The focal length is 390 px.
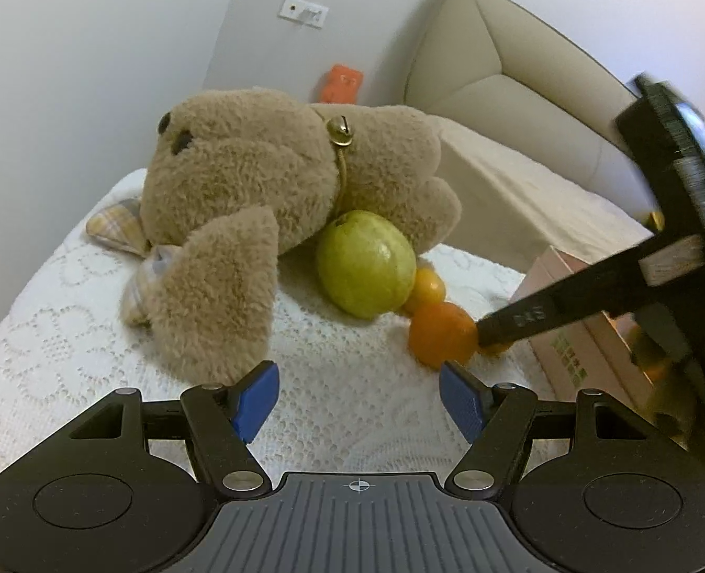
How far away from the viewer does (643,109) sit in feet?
0.352

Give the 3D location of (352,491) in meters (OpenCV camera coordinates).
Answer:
(0.000, 0.035, 0.060)

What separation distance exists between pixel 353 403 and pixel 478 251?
67.3 cm

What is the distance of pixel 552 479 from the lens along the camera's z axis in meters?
0.058

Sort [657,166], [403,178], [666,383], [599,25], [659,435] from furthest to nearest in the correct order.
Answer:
1. [599,25]
2. [403,178]
3. [666,383]
4. [657,166]
5. [659,435]

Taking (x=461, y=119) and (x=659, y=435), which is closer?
(x=659, y=435)

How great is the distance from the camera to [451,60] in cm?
117.3

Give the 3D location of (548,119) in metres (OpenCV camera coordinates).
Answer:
(0.791, -0.668, 1.334)

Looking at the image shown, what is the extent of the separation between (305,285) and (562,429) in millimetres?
190

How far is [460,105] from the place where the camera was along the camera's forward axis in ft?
4.108

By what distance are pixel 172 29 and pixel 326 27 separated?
695 millimetres

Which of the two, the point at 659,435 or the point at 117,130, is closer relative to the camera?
the point at 659,435

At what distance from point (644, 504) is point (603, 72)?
188.3 centimetres

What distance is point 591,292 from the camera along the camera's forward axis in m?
0.149

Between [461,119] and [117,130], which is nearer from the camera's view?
[117,130]

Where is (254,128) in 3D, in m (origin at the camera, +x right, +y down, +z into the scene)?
(-0.049, -0.078, 0.179)

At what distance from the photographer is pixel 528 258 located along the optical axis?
0.645 m

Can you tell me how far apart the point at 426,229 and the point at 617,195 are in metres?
1.849

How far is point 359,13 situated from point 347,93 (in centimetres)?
32.9

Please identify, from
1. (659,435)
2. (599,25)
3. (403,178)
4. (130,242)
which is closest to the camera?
(659,435)

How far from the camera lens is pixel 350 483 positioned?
0.203 ft

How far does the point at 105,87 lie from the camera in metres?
0.542

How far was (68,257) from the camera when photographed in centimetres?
18.4
